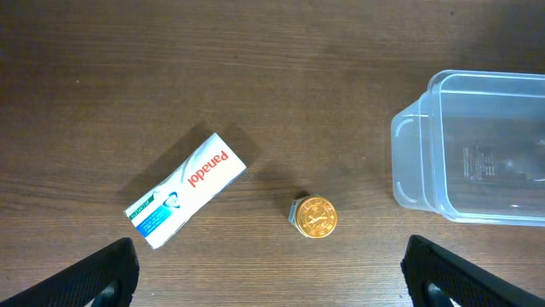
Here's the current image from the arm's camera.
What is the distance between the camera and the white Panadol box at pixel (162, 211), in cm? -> 27.1 cm
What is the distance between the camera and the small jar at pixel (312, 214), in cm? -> 26.2 cm
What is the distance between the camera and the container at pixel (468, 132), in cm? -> 34.0 cm
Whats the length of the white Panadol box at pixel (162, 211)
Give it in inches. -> 4.7 in
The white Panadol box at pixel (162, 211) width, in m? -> 0.044 m
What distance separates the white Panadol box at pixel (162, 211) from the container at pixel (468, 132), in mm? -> 367 mm
